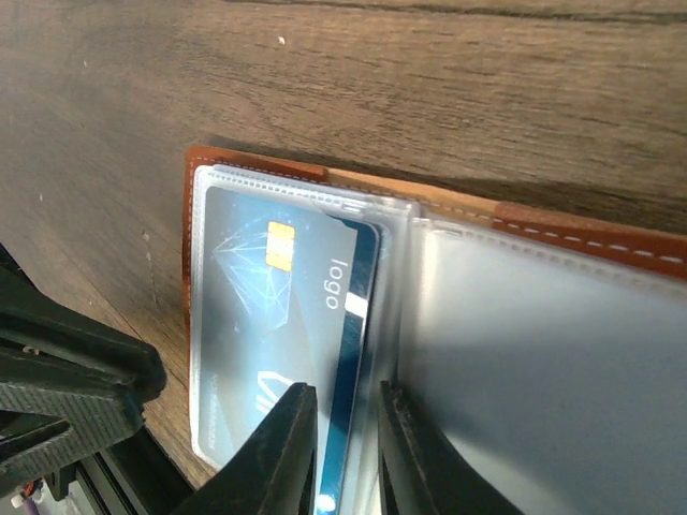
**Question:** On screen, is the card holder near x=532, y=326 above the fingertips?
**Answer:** Yes.

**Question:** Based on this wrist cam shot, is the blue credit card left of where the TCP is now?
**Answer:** yes

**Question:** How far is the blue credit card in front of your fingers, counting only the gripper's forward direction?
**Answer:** About 0.017 meters, forward only.

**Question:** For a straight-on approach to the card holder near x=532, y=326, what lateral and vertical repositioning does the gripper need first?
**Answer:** I'd say 0.032 meters to the right and 0.030 meters up.

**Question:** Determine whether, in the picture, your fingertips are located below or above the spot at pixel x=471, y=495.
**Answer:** The fingertips appear above the spot at pixel x=471, y=495 in the picture.

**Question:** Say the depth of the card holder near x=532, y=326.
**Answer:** Roughly 0.072 meters.

